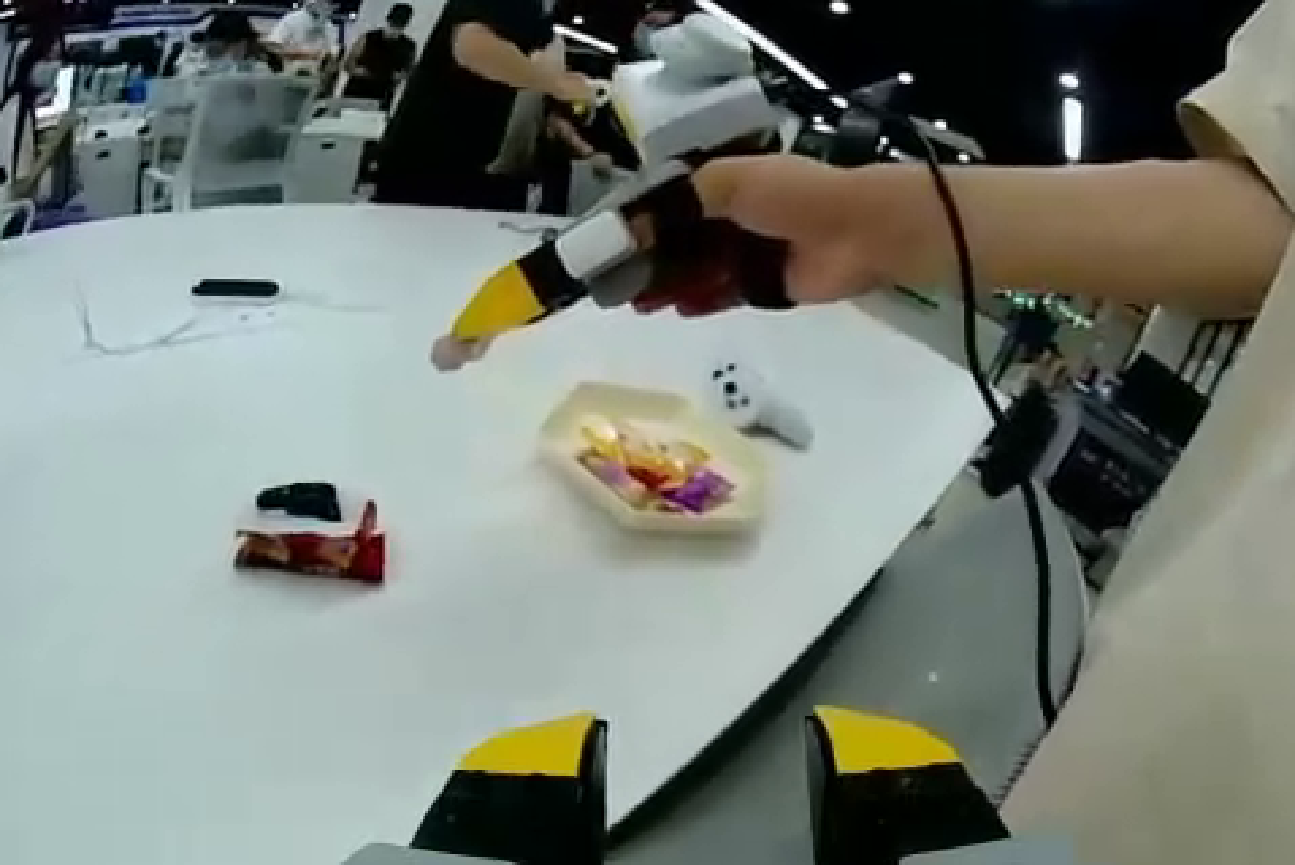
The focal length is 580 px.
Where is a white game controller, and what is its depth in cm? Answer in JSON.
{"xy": [746, 399], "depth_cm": 64.4}
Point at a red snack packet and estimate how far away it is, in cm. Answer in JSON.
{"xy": [353, 554], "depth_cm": 28.4}
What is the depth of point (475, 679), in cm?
27.4
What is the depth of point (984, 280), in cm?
23.4
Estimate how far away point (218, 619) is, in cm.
22.2
